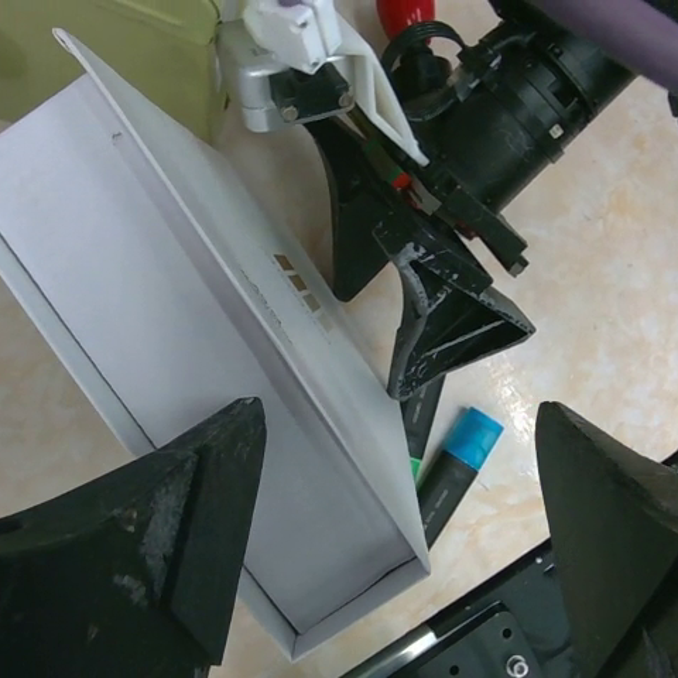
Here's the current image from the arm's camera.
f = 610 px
Operator: The gripper needs to line up with the white box near (175,297); what side-to-side move does that take? Reply in plain English.
Robot: The left/right gap between the gripper fingers and the white box near (175,297) measures 53 mm to the left.
Operator: The gripper needs to line up with the small blue cap near (475,437); what side-to-side move does that take? Reply in plain English.
Robot: The left/right gap between the gripper fingers and the small blue cap near (475,437) measures 49 mm to the right.
